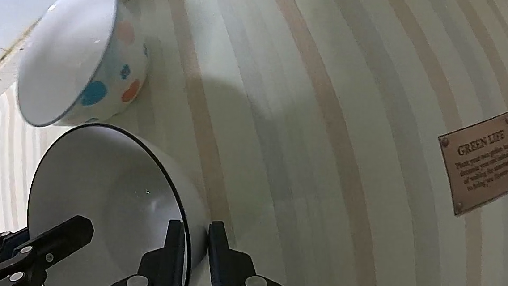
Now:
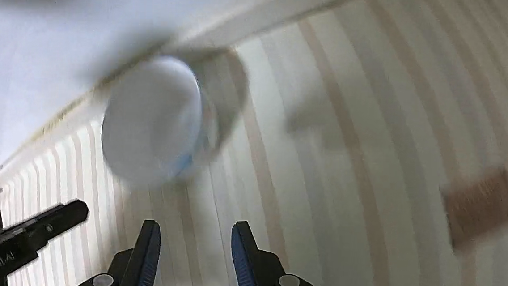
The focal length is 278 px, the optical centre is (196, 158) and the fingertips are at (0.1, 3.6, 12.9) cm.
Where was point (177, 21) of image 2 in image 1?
out of view
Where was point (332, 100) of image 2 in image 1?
[294, 32]
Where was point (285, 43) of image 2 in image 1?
out of view
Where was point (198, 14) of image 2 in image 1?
out of view
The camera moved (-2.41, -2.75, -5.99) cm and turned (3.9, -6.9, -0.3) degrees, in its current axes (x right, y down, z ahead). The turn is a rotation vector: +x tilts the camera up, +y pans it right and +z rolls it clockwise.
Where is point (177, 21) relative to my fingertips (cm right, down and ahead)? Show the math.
Same point in image 1: out of view, so can't triangulate
Estimated depth ≈ 30.5 cm
Right of the camera ≈ -2.3 cm
Down from the camera ≈ -16.5 cm
Offset = (right, down, depth) - fingertips = (-2.3, -16.5, 30.5) - (0.1, 3.6, 12.9) = (-2.4, -20.1, 17.6) cm
Between the fingers? no
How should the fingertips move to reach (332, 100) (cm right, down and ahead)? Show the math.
Same point in image 1: (294, 32)
Lens distortion: too large to triangulate
Estimated depth ≈ 21.7 cm
Right of the camera ≈ 11.9 cm
Down from the camera ≈ -5.1 cm
Offset = (right, down, depth) - fingertips = (11.9, -5.1, 21.7) - (0.1, 3.6, 12.9) = (11.8, -8.7, 8.8) cm
Between the fingers? no
